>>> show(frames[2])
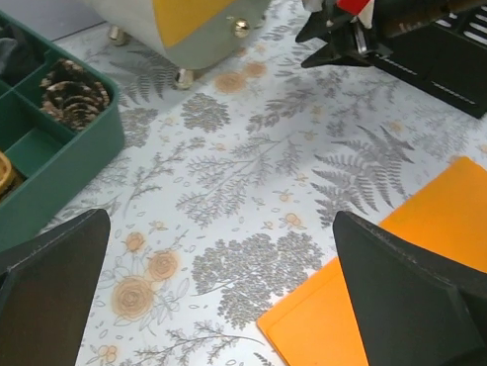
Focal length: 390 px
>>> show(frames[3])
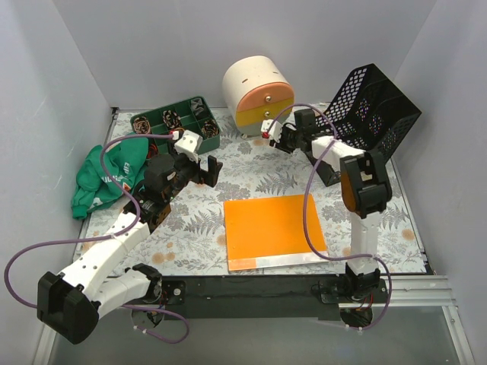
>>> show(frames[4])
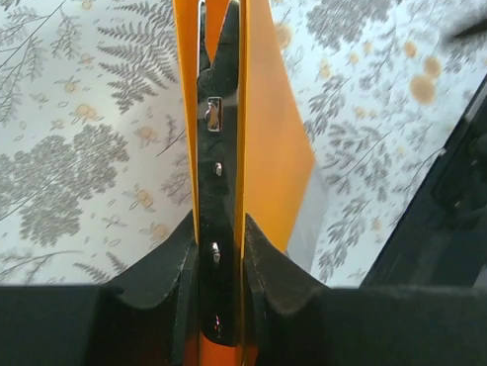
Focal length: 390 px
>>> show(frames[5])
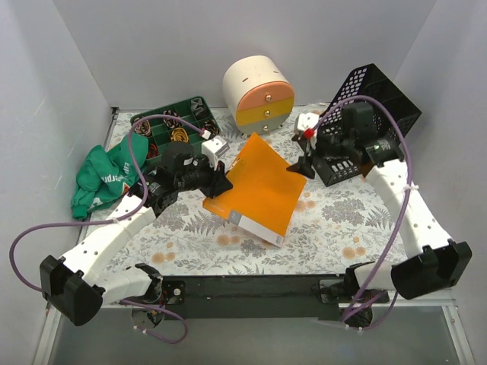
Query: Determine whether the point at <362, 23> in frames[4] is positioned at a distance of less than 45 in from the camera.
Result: yes
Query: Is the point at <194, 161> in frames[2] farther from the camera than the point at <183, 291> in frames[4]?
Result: yes
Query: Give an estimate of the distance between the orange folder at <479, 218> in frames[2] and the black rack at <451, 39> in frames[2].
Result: approx. 7.9 in
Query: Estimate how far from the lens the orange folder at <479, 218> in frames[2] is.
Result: approx. 16.6 in
